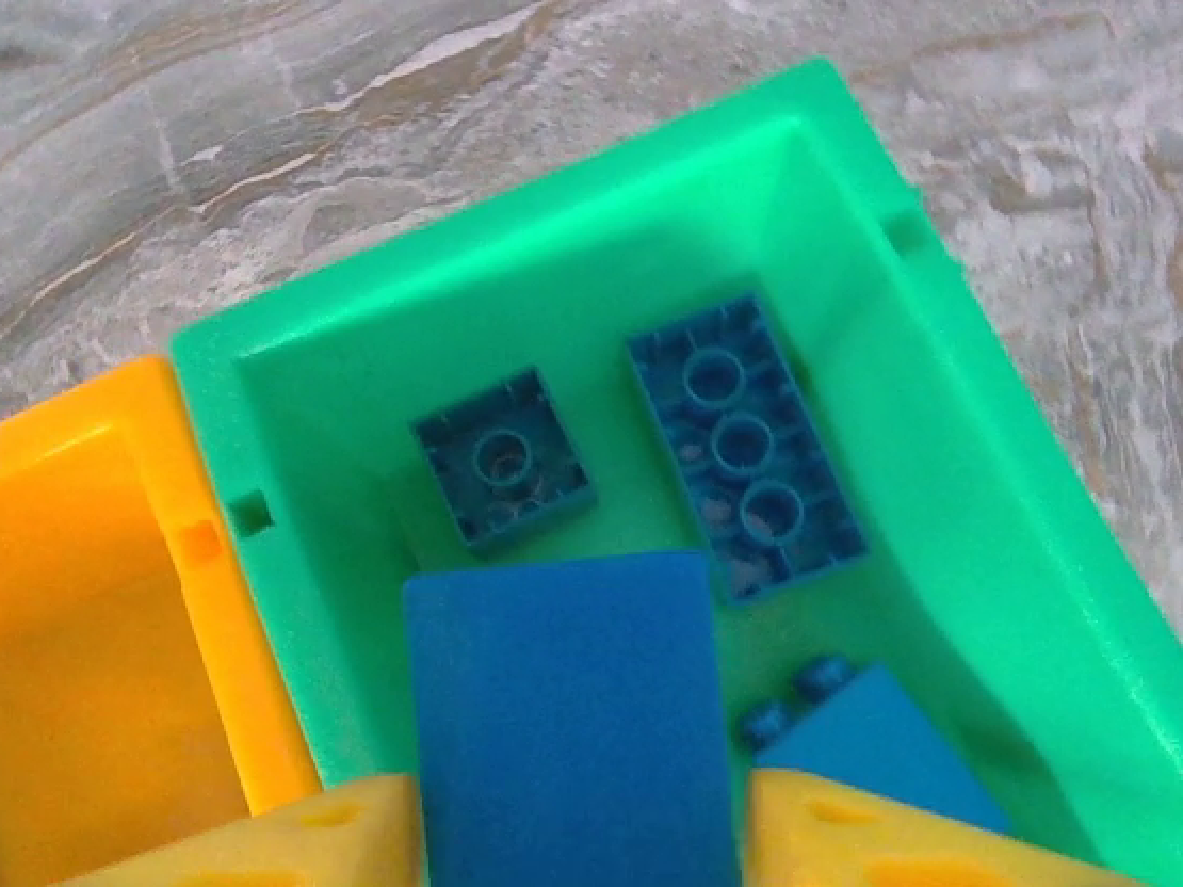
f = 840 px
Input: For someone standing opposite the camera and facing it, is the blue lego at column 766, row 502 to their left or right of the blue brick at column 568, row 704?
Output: left
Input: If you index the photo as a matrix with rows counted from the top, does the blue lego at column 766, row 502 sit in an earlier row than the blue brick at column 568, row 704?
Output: yes
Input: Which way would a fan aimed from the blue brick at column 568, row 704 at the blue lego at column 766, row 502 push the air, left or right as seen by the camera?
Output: right
